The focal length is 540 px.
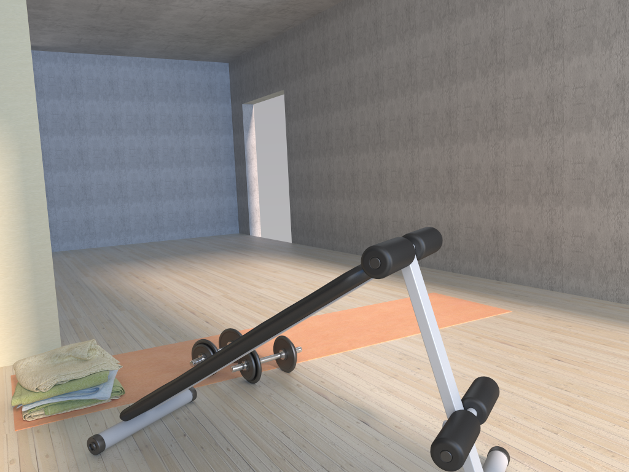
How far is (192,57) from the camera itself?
828cm

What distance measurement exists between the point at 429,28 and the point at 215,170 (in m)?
4.86

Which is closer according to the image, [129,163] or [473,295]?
[473,295]

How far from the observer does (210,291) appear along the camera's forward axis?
4.52m

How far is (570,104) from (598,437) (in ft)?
8.41

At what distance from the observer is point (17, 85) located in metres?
2.79

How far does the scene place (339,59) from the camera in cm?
605

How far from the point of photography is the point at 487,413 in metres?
1.47

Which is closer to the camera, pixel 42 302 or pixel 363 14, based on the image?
pixel 42 302

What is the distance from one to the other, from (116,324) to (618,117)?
3487mm

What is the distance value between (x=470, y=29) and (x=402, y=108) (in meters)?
1.02

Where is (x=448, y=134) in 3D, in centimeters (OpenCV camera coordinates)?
(116, -88, 472)

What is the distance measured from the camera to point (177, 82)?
8.40 metres

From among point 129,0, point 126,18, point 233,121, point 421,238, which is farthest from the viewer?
point 233,121

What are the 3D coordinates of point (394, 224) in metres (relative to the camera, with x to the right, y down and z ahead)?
(0.81, -0.12, 5.48)

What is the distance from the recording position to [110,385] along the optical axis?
231cm

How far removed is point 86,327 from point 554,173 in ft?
11.0

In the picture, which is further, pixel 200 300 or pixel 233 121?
pixel 233 121

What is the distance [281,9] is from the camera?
6090 millimetres

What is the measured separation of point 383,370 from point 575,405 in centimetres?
82

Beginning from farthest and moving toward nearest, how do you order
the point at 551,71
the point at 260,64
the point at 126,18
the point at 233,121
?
the point at 233,121 → the point at 260,64 → the point at 126,18 → the point at 551,71

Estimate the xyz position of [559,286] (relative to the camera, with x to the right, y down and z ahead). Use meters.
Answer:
(1.76, 0.36, 3.91)

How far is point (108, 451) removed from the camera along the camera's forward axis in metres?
1.89
